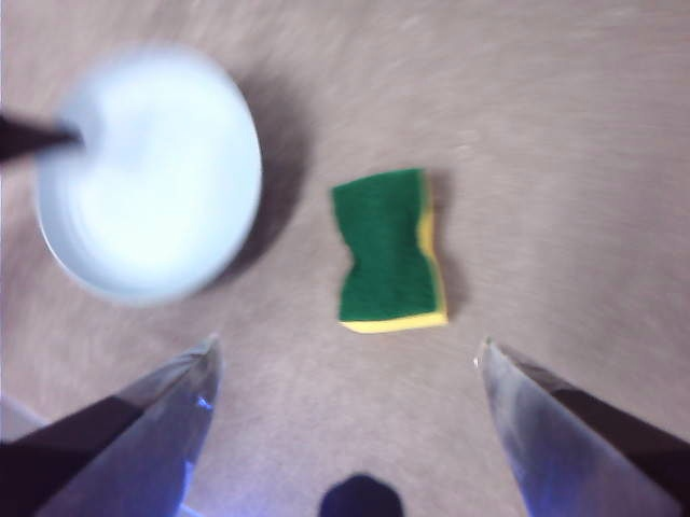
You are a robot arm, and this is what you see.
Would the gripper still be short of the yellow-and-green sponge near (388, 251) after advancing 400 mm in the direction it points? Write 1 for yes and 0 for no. 0
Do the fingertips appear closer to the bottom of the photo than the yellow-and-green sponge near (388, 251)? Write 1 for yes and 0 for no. 1
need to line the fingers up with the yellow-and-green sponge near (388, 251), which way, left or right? right
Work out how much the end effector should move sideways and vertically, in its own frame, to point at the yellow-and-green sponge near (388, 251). 22 mm right; 37 mm down
